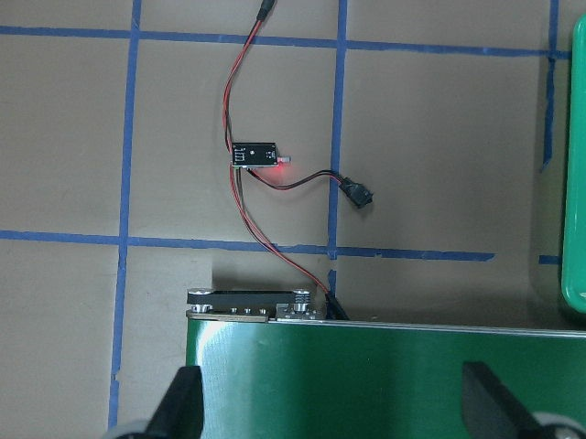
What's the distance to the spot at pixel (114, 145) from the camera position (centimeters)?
Roughly 49.2 centimeters.

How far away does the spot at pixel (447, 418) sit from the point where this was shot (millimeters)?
Roughly 408 millimeters.

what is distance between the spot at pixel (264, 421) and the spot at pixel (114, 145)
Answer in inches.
Roughly 13.5 inches.

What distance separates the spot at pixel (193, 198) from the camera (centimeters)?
Roughly 49.0 centimeters.

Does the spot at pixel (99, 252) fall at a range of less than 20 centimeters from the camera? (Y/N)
N.

